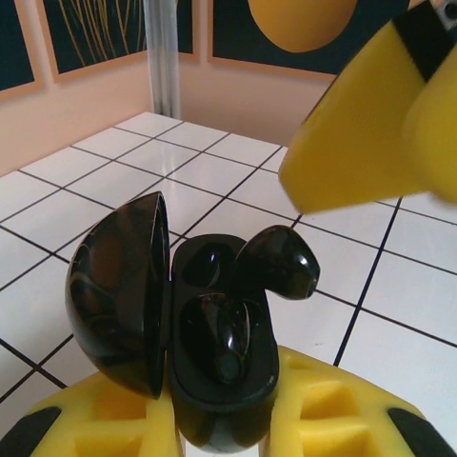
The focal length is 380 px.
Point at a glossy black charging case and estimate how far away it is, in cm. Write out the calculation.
Pixel: (206, 316)
Edges: (67, 279), (276, 348)
Size in the image = √((276 - 67)² + (348 - 279)²) = 220 px
Real size ≈ 4.2 cm
Depth = focal length · real size / size in the image = 380 · 4.2 / 220 = 7.3 cm
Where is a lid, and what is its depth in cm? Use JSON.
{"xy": [116, 285], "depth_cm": 6.7}
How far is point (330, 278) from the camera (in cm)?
38.0
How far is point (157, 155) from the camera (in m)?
0.60
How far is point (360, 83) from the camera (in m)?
0.11
